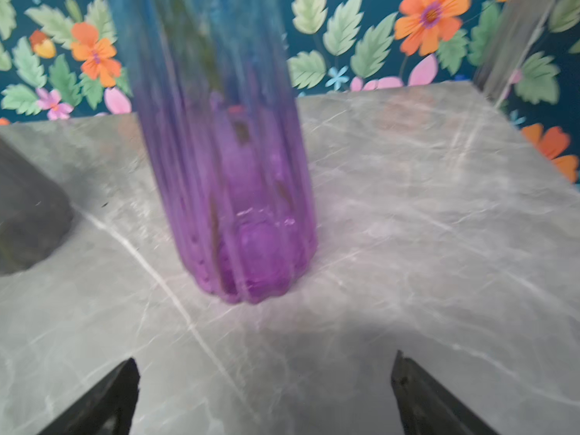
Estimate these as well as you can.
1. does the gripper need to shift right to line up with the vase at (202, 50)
no
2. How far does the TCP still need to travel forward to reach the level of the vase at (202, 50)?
around 5.5 cm
